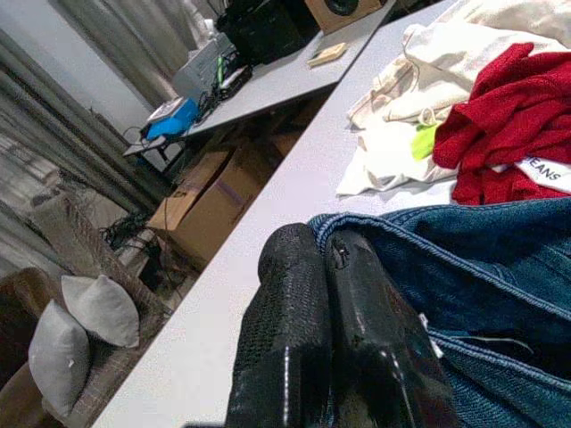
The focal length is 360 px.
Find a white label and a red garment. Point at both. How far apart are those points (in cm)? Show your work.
White label: pixel (546, 170), depth ~ 30.1 cm
Red garment: pixel (500, 117), depth ~ 30.8 cm
Offset across the image ~ 5.8 cm
Depth offset = 30.8 - 30.1 = 0.7 cm
Total distance = sqrt(offset across the image**2 + depth offset**2) = sqrt(5.8**2 + 0.7**2) = 5.8 cm
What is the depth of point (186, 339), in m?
0.498
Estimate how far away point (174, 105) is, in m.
1.319
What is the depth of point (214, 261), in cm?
59.4
